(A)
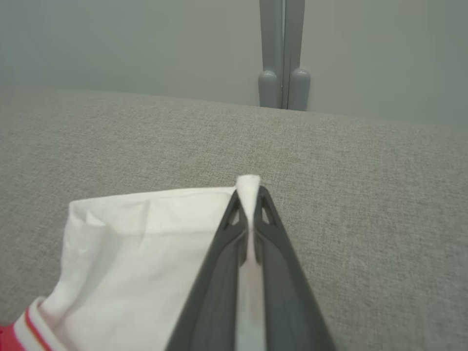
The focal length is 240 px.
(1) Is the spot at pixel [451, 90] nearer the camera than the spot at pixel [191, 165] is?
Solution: no
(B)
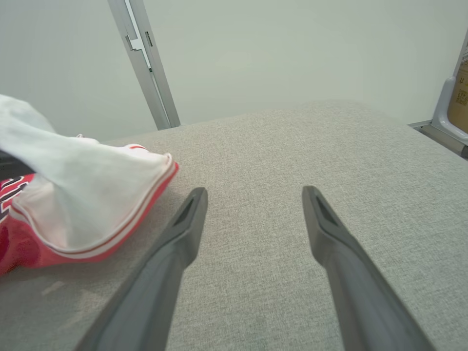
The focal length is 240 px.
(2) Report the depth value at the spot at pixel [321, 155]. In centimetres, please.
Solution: The depth is 29.5 cm.
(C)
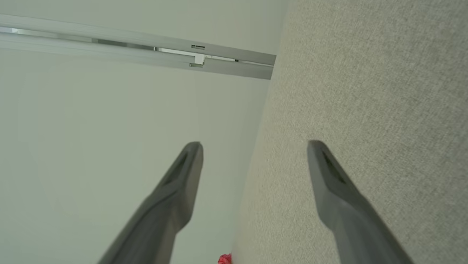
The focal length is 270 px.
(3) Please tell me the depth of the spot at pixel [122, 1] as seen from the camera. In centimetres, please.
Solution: 60.5 cm or so.
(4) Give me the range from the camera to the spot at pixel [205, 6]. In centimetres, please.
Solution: The depth is 64.0 cm.
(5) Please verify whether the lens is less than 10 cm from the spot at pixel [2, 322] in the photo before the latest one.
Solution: no
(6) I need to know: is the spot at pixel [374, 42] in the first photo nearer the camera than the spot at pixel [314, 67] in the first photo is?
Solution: yes
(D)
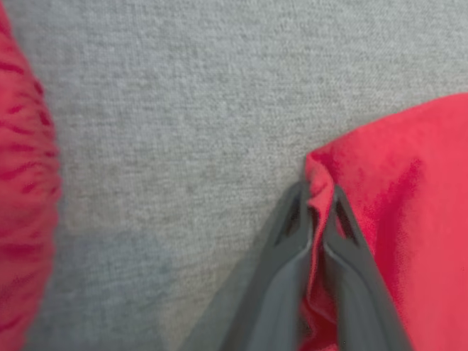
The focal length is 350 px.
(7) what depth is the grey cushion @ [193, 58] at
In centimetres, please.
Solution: The grey cushion @ [193, 58] sits about 9.0 cm away.
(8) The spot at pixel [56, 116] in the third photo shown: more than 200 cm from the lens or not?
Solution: no
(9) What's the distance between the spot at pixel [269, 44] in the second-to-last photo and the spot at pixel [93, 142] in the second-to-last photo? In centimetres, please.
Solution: That's roughly 55.4 cm.
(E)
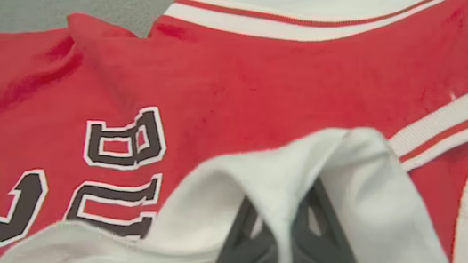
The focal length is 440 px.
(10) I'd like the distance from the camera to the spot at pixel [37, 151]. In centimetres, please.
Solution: Roughly 23.2 cm from the viewpoint.
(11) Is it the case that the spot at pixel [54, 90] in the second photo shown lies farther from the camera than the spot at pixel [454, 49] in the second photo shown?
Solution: no
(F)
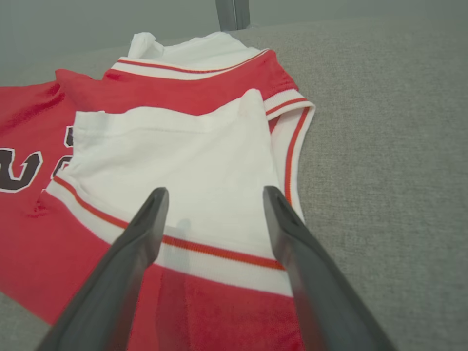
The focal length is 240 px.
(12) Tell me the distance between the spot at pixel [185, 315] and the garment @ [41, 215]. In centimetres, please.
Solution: Estimated: 12.5 cm.
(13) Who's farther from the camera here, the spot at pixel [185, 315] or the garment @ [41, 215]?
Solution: The garment @ [41, 215] is the more distant one.
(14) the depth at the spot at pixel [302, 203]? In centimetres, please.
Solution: Somewhere near 13.9 cm.
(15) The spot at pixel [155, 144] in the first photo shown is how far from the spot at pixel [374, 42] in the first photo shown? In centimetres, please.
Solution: Roughly 38.7 cm.
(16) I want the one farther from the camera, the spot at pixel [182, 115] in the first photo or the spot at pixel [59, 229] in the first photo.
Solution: The farther one is the spot at pixel [182, 115] in the first photo.
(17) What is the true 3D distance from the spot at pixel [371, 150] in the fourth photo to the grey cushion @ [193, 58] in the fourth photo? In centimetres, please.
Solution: Around 5.3 cm, point to point.
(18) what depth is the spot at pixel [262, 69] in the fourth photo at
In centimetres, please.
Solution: I'd say 9.4 cm.
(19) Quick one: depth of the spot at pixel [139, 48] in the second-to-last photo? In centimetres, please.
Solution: Around 22.9 cm.
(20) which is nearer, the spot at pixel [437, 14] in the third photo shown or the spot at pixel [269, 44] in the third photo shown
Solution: That's the spot at pixel [437, 14] in the third photo shown.
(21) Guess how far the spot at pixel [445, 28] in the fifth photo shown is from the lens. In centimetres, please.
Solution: It's about 17.8 cm away.
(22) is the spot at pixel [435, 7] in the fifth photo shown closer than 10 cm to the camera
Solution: no
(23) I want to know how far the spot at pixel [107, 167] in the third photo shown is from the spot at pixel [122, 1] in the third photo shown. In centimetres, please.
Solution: It's about 46.1 cm.
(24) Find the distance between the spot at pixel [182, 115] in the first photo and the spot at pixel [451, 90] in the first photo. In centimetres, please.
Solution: It's about 45.6 cm.
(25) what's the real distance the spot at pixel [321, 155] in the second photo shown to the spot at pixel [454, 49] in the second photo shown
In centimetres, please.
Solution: It's about 89.1 cm.
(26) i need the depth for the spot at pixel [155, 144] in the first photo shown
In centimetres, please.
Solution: Close to 19.1 cm.
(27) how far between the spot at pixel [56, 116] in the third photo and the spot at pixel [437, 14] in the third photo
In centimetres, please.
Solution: It's about 80.6 cm.
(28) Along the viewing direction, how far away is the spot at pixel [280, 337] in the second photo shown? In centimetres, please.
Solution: Roughly 15.5 cm from the viewpoint.
